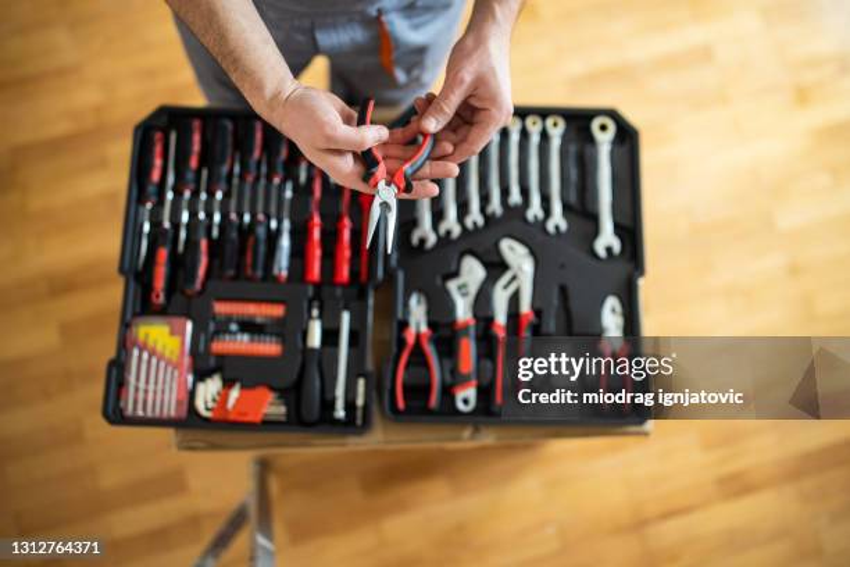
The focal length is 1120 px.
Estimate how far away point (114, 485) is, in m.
1.750
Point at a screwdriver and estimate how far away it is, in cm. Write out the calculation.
Pixel: (164, 236)
Edge pixels: (157, 310), (174, 131)
Apparent size = √((174 − 157)² + (310 − 131)²) = 180 px
True size ≈ 22.6 cm
Distance = focal length × true size / apparent size = 1120 × 22.6 / 180 = 140.6 cm
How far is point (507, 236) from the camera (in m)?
1.443
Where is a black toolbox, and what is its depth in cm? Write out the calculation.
Pixel: (403, 270)
Edge pixels: (120, 332), (640, 241)
Apparent size = √((640 − 120)² + (332 − 241)²) = 528 px
True size ≈ 67.2 cm
Distance = focal length × true size / apparent size = 1120 × 67.2 / 528 = 142.5 cm
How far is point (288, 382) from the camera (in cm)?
138.9
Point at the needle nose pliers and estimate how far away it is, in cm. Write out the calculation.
Pixel: (381, 179)
Edge pixels: (374, 99), (388, 253)
Apparent size = √((388 − 374)² + (253 − 99)²) = 155 px
True size ≈ 17.3 cm
Distance = focal length × true size / apparent size = 1120 × 17.3 / 155 = 125.0 cm
